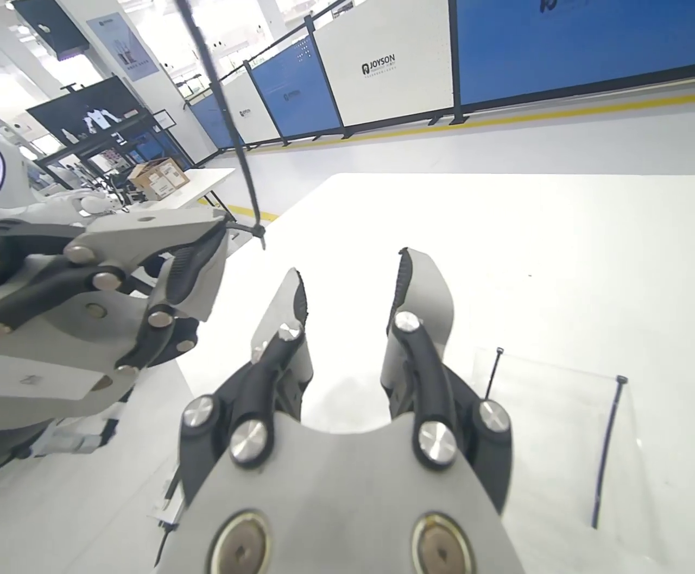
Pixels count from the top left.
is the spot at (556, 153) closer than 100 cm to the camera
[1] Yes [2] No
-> 2
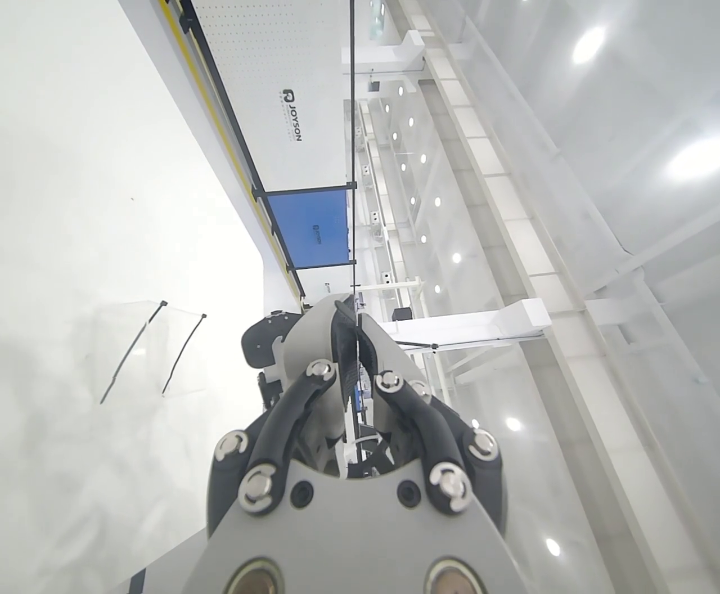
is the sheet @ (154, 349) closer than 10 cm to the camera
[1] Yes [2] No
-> 2
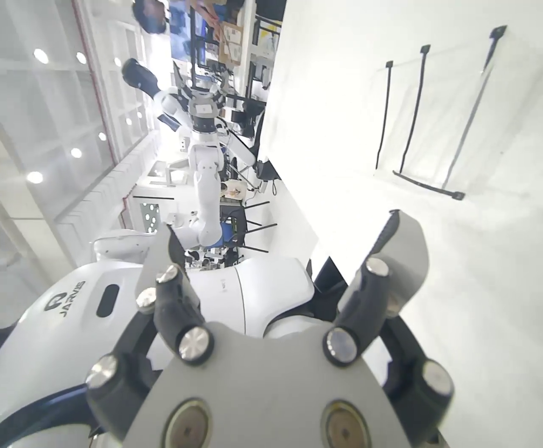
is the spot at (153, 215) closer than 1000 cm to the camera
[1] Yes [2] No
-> 1
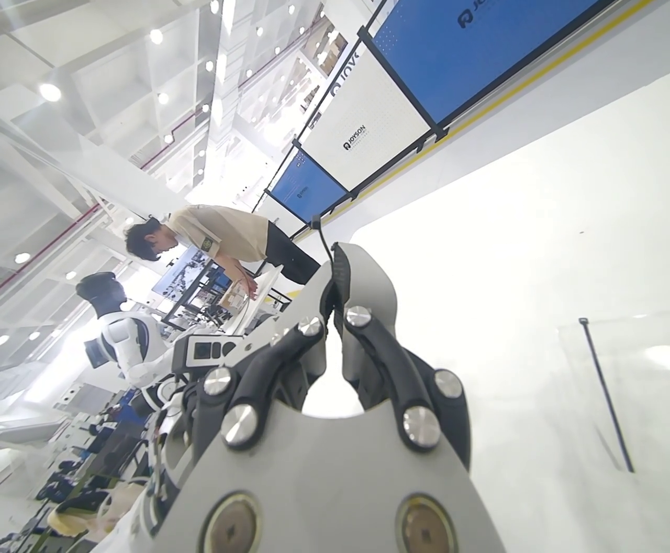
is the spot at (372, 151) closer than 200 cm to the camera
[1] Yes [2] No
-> 2
